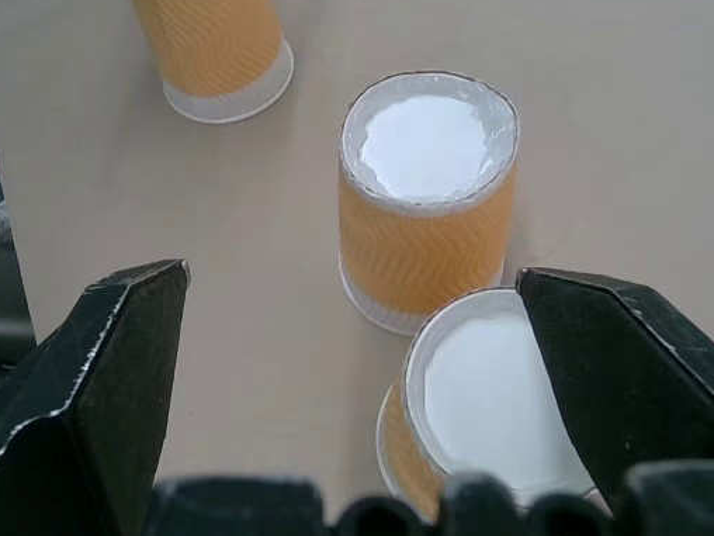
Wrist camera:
closest between the spot at pixel (673,11) and the spot at pixel (562,332): The spot at pixel (562,332).
the spot at pixel (377,54) range from camera: 12.3 inches.
more remote of the spot at pixel (426,30) and the spot at pixel (221,58): The spot at pixel (426,30).
the spot at pixel (641,9) depth estimate: 12.6 inches.
distance camera to the spot at pixel (345,366): 9.1 inches.
the spot at pixel (221,58) distance from the spot at pixel (426,30): 5.2 inches.
estimated 3D distance, the spot at pixel (673,11) to the spot at pixel (562,332): 12.2 inches.
